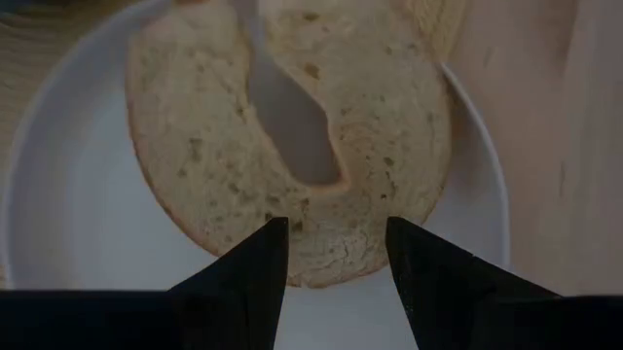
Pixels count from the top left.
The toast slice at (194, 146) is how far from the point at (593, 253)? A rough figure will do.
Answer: Roughly 17 centimeters in a straight line.
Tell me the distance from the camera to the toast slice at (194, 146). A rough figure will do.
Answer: Estimated at 11 centimeters.
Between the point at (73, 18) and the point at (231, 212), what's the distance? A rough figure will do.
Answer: ~12 centimeters
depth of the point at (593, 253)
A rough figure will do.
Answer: Roughly 14 centimeters.
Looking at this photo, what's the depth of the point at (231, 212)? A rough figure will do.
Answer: 11 centimeters, roughly.
